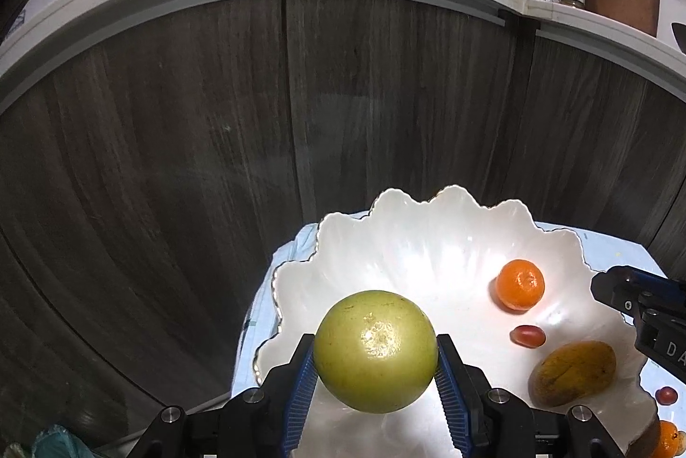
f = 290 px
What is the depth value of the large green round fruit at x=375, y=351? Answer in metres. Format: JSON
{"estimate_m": 0.089}

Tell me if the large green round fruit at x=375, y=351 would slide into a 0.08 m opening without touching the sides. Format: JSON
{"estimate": true}

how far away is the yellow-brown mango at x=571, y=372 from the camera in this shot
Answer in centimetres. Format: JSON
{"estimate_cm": 16.5}

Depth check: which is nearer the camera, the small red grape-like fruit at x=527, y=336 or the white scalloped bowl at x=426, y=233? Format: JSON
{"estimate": "small red grape-like fruit"}

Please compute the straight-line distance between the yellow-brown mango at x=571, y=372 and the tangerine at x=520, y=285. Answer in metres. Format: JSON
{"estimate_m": 0.087}

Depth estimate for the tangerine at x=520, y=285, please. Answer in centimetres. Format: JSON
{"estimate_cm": 22.4}

